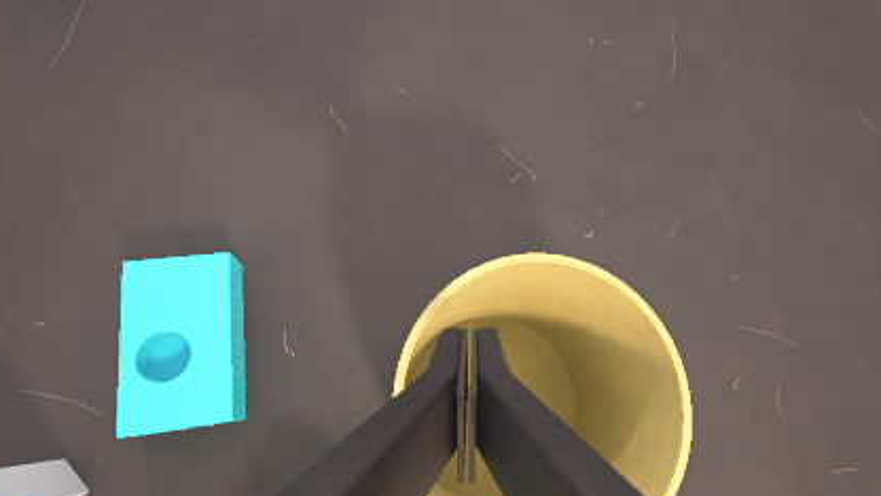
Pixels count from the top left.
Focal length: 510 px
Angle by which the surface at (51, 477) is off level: 90 degrees
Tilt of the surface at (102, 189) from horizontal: 0 degrees
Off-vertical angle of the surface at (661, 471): 1 degree
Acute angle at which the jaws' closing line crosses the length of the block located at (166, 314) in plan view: 81 degrees
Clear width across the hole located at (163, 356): 2.2 cm
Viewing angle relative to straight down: 18 degrees
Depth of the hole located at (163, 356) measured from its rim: 1.4 cm
